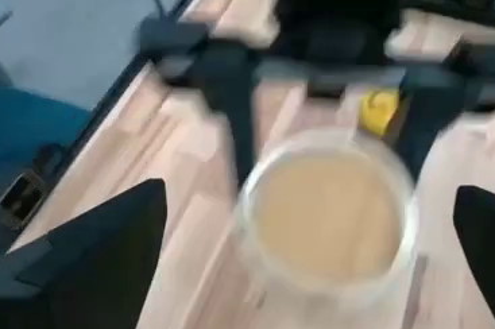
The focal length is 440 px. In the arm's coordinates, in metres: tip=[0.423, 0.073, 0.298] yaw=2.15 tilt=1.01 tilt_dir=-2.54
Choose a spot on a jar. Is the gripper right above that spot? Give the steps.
Jar: at (331, 212)
Where the gripper would land: (308, 257)
Gap right in the image ≈ 0.008 m
Gap up in the image ≈ 0.015 m
Image right, in the arm's axes = (cos(yaw), sin(yaw)) = (cos(2.15), sin(2.15)) = (-0.547, 0.837)
Image up, in the arm's axes = (-sin(yaw), cos(yaw)) = (-0.837, -0.547)
Move = gap right · image right + gap up · image up = 0.008 · (-0.547, 0.837) + 0.015 · (-0.837, -0.547) = (-0.017, -0.002) m
New position = tip + move = (0.423, 0.073) + (-0.017, -0.002) = (0.406, 0.071) m
Length of the move = √((-0.017)² + (-0.002)²) = 0.017 m
Lined up (within 0.02 m)? 0.017 < 0.02, so yes
